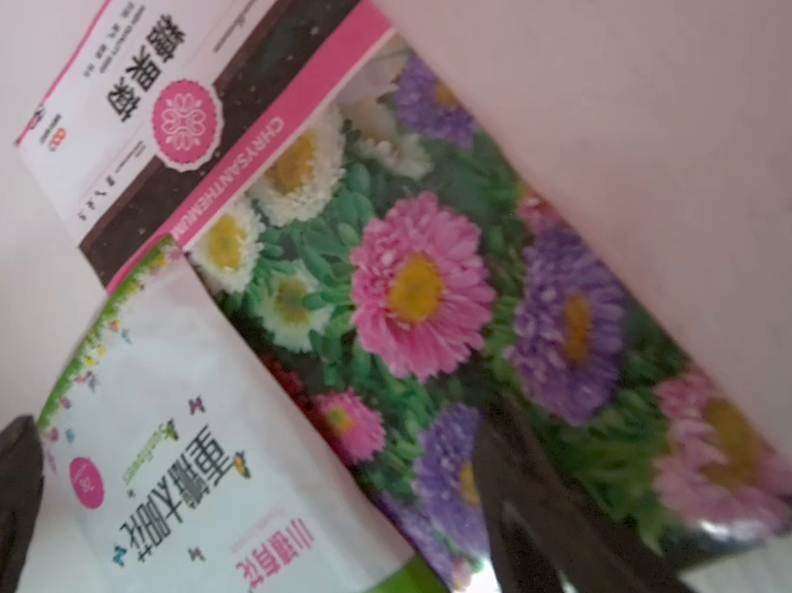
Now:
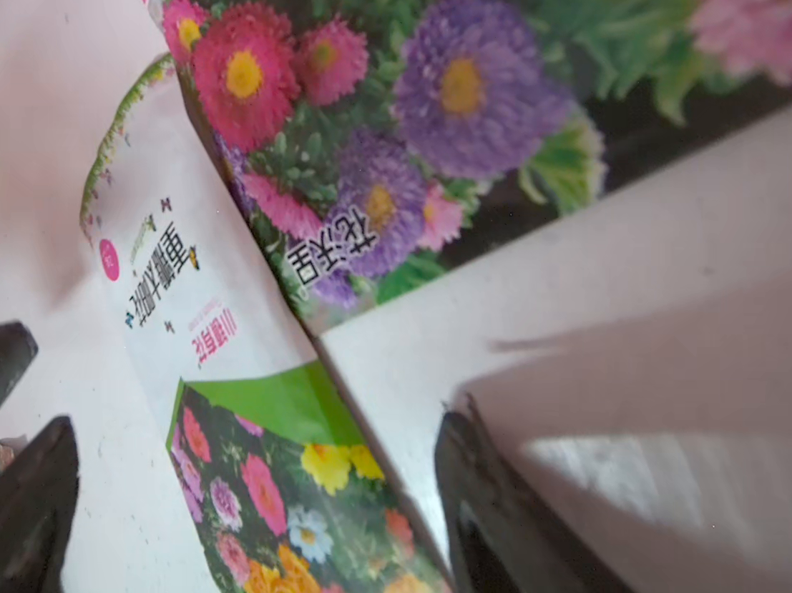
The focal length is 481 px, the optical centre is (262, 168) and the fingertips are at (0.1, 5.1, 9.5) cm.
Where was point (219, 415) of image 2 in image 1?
out of view
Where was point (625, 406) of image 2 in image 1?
out of view
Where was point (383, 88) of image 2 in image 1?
[402, 464]
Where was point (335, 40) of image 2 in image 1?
[349, 410]
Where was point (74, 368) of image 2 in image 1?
out of view
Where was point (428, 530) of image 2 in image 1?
out of view
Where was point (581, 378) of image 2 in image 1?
out of view
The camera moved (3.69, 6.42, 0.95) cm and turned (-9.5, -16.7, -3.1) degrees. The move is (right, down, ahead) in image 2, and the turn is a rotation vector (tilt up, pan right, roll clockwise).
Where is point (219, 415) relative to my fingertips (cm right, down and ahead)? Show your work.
Match in image 1: out of view, so can't triangulate
Depth by eye: about 15.8 cm
Right of the camera: about -1.4 cm
Down from the camera: about 7.6 cm
From the fingertips = (right, down, depth) - fingertips = (-1.4, 7.6, 15.8) - (0.1, 5.1, 9.5) = (-1.5, 2.5, 6.3) cm
Would closing now pinch that exact spot? no
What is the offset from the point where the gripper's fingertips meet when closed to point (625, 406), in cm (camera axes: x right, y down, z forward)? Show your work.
Match in image 1: out of view, so can't triangulate
Depth by eye: about 7.6 cm
Right of the camera: about 5.8 cm
Down from the camera: about 3.5 cm
From the fingertips = (right, down, depth) - fingertips = (5.8, 3.5, 7.6) - (0.1, 5.1, 9.5) = (5.7, -1.6, -1.9) cm
Would closing now pinch that exact spot? no
